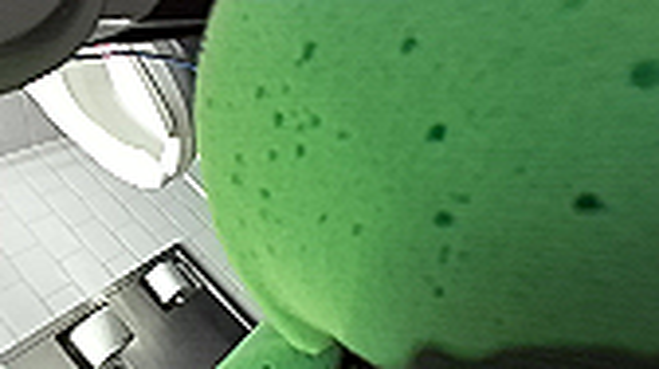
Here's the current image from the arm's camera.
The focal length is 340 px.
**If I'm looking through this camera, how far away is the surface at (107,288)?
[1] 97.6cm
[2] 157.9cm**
1

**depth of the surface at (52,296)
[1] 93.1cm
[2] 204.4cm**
1

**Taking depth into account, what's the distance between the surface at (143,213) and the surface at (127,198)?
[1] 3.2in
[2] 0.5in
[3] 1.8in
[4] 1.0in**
1

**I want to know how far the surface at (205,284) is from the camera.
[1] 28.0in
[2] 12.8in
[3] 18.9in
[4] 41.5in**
4

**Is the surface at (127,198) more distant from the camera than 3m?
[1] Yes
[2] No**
2

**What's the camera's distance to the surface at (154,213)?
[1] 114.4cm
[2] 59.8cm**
1

